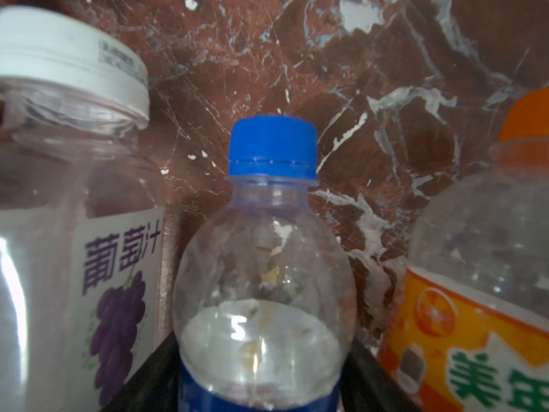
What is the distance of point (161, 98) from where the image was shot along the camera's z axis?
10.6 centimetres

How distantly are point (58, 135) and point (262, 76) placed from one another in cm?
8.2

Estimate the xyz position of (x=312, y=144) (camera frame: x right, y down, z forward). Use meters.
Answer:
(0.012, -0.019, 0.077)

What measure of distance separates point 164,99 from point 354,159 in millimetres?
94

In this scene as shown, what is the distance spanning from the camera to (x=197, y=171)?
0.109 meters

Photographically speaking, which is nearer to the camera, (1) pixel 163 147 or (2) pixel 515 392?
(2) pixel 515 392

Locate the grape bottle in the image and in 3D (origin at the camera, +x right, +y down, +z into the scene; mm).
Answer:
(68, 60), at (-53, -35, 57)

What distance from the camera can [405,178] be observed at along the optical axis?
0.118m

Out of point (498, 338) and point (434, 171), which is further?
point (434, 171)

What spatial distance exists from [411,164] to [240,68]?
0.305 feet

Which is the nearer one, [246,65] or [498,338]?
[498,338]

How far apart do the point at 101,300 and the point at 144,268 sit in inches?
0.91

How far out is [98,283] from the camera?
2.39 inches

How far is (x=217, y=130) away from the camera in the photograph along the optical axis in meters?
0.109

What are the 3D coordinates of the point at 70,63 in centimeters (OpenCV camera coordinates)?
(-5.3, -3.5, 5.7)

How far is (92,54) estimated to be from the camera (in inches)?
2.33

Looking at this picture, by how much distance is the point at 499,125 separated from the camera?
121mm

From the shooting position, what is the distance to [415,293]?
0.296 feet
